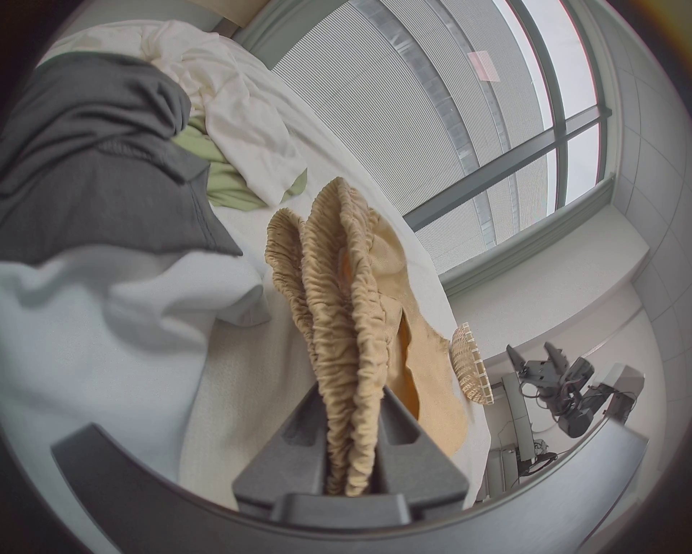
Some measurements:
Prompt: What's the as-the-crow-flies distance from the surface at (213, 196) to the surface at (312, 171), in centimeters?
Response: Roughly 21.2 cm in a straight line.

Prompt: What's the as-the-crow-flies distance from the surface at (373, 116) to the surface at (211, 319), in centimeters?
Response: Roughly 123.0 cm in a straight line.

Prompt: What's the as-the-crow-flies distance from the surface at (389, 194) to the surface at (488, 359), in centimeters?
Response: Roughly 181.1 cm in a straight line.

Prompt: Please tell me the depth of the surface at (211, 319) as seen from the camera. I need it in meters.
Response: Somewhere near 0.079 m.

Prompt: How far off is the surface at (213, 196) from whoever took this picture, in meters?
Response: Approximately 0.119 m.

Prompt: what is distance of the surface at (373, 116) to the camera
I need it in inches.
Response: The surface at (373, 116) sits about 33.4 in away.

